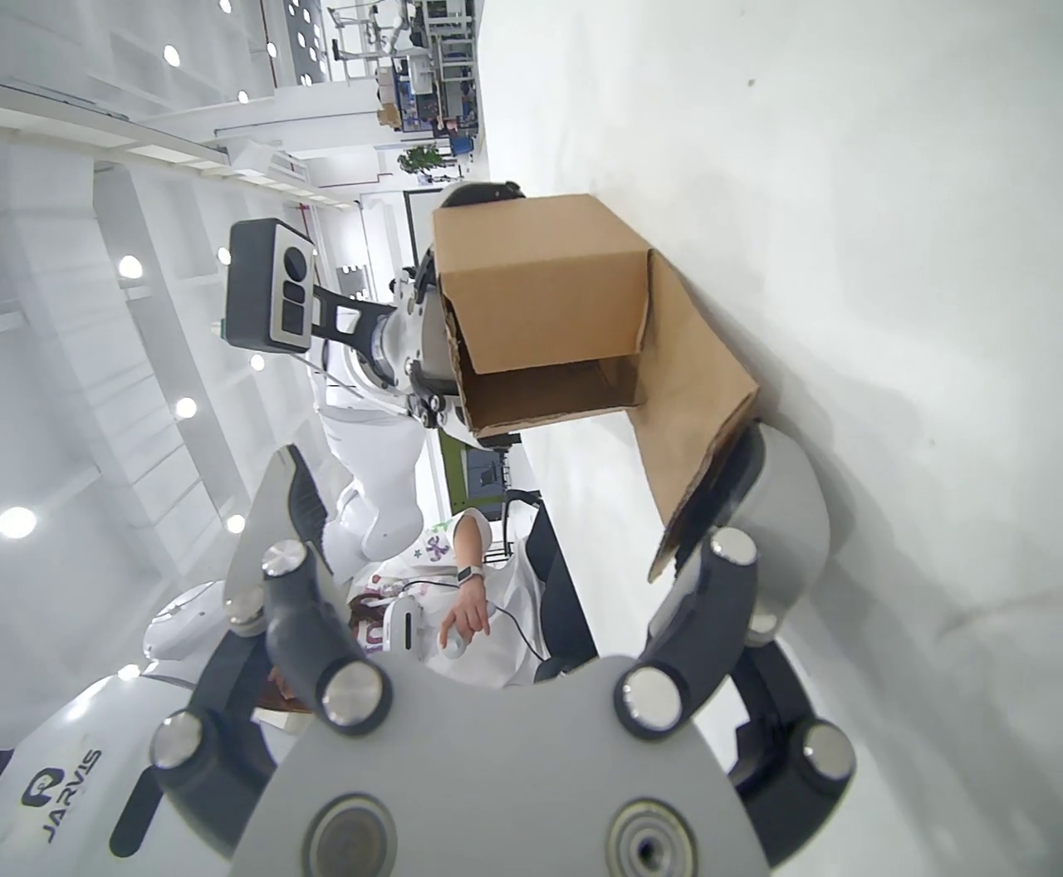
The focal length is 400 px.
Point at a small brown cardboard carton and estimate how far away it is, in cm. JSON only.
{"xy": [566, 318], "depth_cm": 13.9}
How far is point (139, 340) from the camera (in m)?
3.972
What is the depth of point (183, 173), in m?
4.047
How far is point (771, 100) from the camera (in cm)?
7.7
